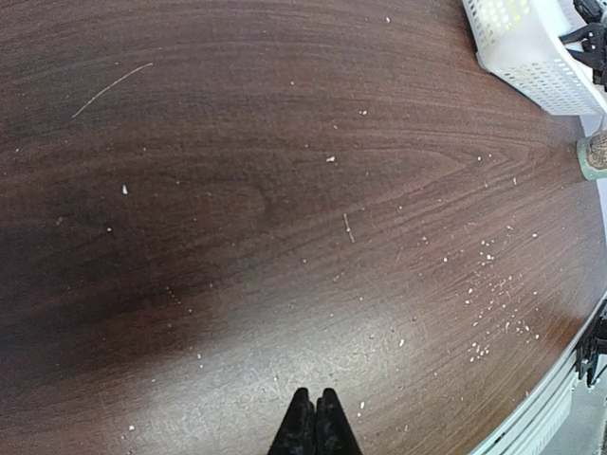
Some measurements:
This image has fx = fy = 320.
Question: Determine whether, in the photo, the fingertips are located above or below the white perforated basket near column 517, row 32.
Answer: below

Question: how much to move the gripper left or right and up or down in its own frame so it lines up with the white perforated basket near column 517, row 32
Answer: 7.2 in right, then 6.7 in up

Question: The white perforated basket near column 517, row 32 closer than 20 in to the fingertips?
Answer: yes

